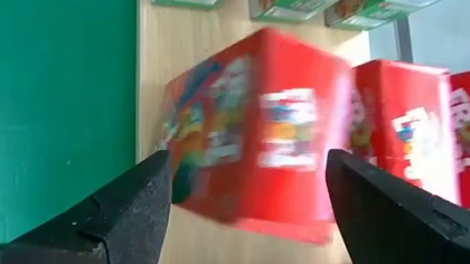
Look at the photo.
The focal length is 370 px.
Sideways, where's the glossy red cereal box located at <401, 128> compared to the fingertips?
Approximately 61 millimeters right.
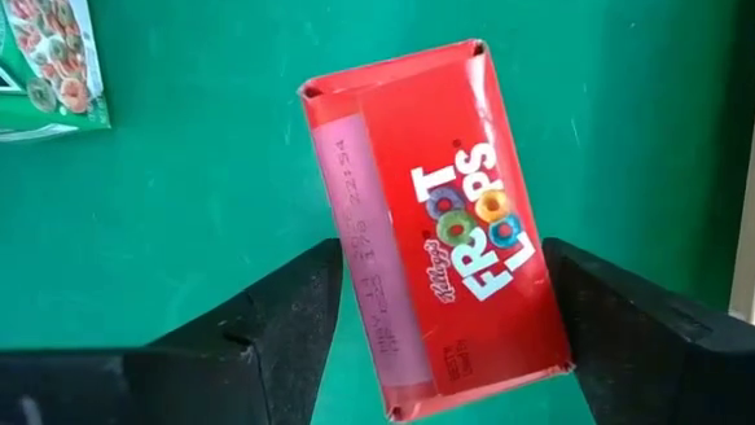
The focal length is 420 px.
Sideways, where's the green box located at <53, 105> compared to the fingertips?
Approximately 157 millimeters left.
